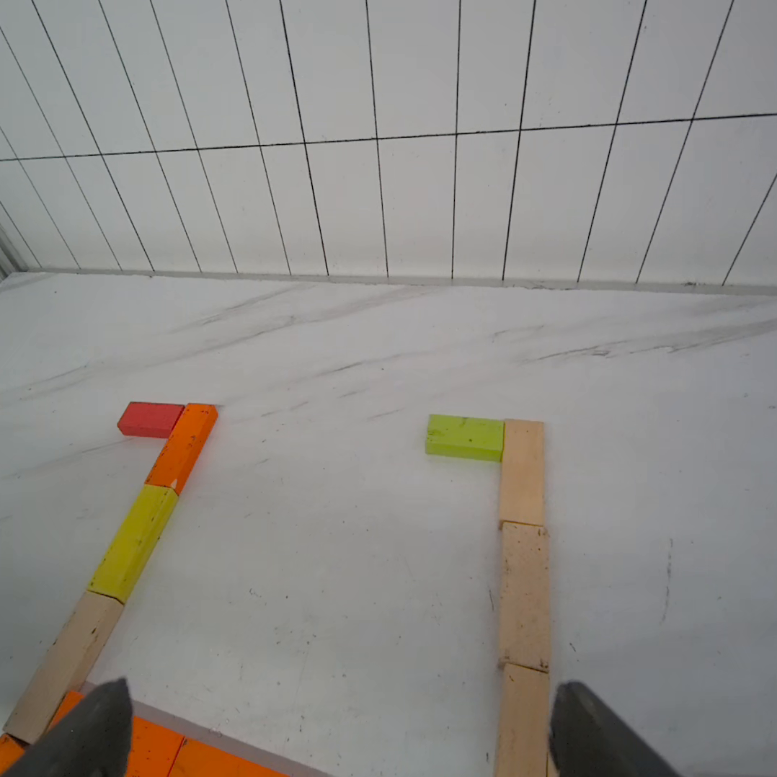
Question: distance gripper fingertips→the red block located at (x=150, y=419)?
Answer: 408 millimeters

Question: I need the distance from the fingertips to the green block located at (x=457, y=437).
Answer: 314 millimeters

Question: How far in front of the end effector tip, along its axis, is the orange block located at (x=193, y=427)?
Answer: 331 millimeters

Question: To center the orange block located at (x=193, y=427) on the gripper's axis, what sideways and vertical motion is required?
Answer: left by 135 millimeters / down by 106 millimeters

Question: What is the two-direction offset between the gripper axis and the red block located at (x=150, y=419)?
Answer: left by 181 millimeters / down by 107 millimeters

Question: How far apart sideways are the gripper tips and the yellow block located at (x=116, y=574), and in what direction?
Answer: left by 167 millimeters

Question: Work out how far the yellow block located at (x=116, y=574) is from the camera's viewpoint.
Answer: 359 millimeters

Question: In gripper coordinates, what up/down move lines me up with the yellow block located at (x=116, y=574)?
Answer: down by 161 millimeters

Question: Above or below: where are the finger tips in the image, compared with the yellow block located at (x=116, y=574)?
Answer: below

